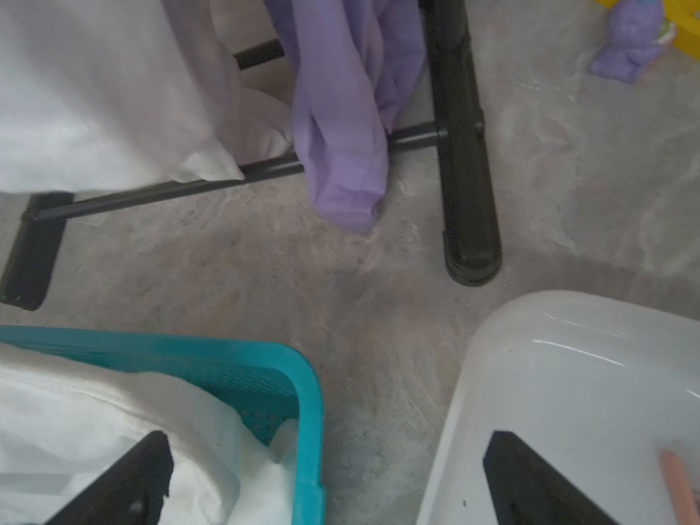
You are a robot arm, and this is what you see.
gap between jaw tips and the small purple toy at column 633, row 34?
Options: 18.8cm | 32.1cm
32.1cm
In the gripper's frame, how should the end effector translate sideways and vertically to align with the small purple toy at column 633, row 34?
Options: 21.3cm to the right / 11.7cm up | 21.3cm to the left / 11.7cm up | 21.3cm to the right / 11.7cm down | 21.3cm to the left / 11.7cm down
21.3cm to the right / 11.7cm up
